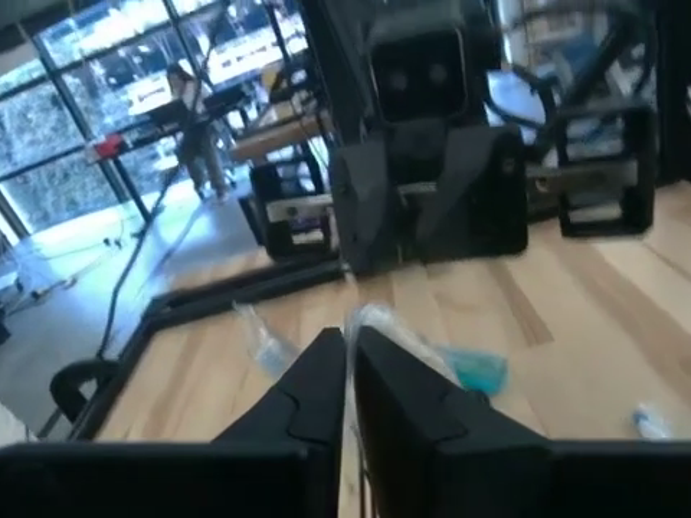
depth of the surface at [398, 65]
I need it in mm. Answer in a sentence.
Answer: The surface at [398, 65] appears at a camera distance of 224 mm.
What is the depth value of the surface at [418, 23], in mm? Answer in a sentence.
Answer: In camera coordinates, the surface at [418, 23] has a depth of 215 mm.
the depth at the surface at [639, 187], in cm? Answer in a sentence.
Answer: Seen from the camera, the surface at [639, 187] lies at a depth of 20.4 cm.
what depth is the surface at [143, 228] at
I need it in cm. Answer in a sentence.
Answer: From the viewpoint of this photo, the surface at [143, 228] is 408.8 cm away.
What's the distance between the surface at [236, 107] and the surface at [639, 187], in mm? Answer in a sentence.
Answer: The vector from the surface at [236, 107] to the surface at [639, 187] has a length of 3868 mm.
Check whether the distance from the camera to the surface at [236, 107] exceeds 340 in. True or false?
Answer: false
